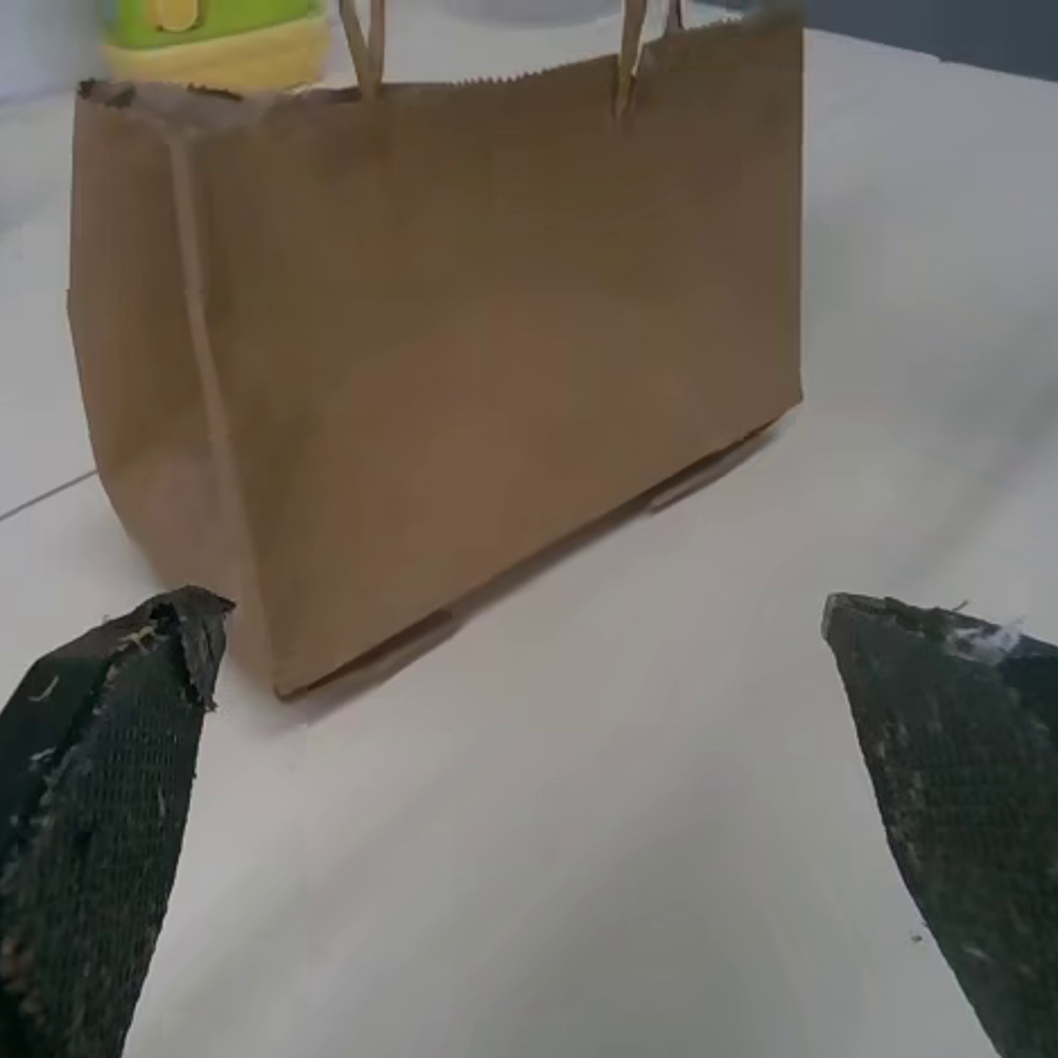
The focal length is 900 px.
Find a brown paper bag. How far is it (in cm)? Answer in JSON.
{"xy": [399, 328], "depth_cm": 20.4}
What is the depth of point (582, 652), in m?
0.252
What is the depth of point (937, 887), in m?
0.081
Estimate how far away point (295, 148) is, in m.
0.177
